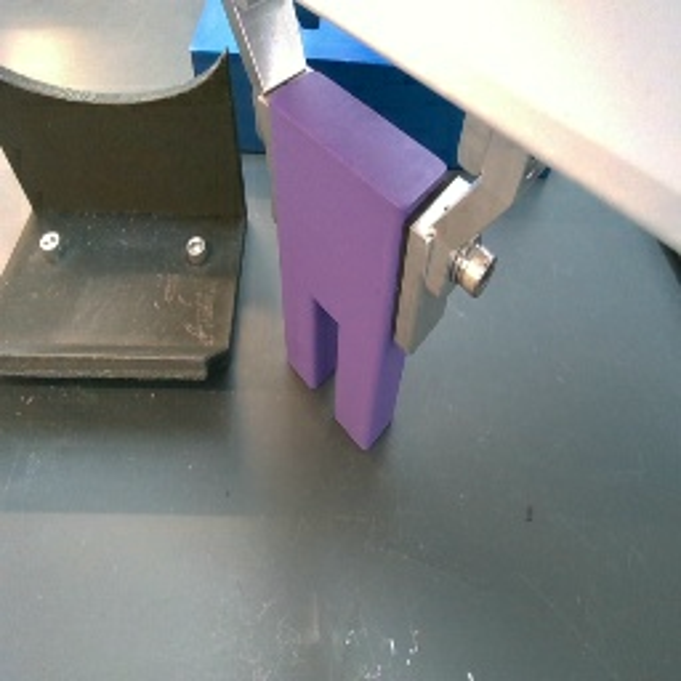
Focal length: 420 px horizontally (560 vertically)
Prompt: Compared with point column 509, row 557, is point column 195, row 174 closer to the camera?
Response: No

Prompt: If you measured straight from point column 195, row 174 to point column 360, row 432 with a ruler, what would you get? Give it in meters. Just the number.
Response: 0.133

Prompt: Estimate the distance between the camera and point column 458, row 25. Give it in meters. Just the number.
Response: 0.068

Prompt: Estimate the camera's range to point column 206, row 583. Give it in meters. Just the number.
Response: 0.154

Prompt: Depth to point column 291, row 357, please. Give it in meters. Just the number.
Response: 0.195

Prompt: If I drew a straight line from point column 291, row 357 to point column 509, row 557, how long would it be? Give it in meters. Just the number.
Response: 0.111

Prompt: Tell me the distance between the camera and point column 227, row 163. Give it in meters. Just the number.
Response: 0.215

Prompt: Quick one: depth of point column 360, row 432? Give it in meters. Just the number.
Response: 0.174

